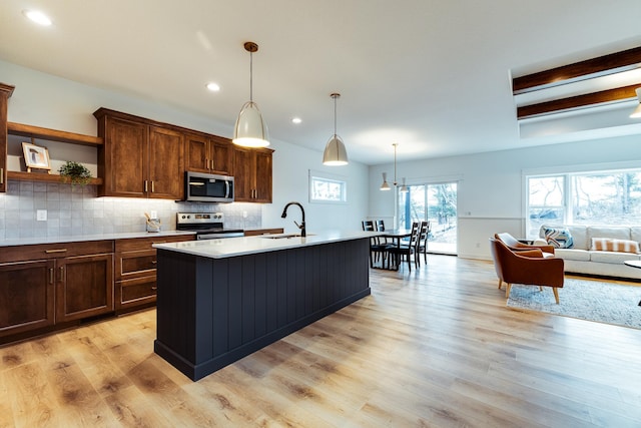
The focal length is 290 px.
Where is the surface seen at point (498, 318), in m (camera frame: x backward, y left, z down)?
(-3.12, -1.93, 1.13)

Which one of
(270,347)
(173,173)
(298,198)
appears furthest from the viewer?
(298,198)

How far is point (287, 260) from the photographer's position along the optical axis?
2.73 m

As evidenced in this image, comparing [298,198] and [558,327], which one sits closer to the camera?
[558,327]

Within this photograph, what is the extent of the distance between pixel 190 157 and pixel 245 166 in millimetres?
960

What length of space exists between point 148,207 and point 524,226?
7578mm

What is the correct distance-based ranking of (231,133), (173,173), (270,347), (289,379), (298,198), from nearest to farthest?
1. (289,379)
2. (270,347)
3. (173,173)
4. (231,133)
5. (298,198)

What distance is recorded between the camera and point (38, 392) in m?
1.84

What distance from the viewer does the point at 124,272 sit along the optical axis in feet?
10.3

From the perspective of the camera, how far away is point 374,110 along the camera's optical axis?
4156mm

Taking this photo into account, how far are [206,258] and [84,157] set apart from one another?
8.36 ft

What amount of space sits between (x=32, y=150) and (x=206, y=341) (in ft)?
9.04

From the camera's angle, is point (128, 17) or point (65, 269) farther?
point (65, 269)

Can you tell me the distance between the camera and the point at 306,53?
8.76 feet

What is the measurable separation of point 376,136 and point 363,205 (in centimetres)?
346

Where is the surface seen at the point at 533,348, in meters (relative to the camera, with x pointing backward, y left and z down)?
(-2.43, -1.80, 1.14)

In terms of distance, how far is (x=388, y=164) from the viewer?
8.59 metres

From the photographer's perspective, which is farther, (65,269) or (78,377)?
(65,269)

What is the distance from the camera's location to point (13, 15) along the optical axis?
218 cm

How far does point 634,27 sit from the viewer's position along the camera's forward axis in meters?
2.35

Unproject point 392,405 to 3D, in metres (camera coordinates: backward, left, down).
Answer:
(-1.72, -0.43, 1.15)

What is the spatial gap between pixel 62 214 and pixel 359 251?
349 centimetres

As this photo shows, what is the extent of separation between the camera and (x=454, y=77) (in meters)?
3.15
